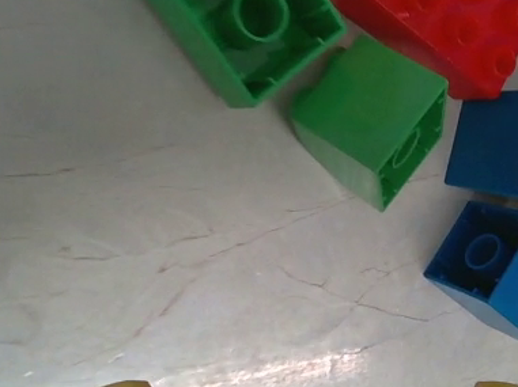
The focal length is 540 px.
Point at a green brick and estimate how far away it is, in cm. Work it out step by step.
Position in the image: (371, 120)
Endpoints: (326, 170), (411, 61)
Apparent size = sqrt((411 - 326)**2 + (170 - 61)**2) = 138 px
Physical size ~ 3.8 cm
Distance = focal length * physical size / apparent size = 540 * 3.8 / 138 = 14.9 cm
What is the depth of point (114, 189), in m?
0.14
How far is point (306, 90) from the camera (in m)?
0.15
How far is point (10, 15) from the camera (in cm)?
12.1
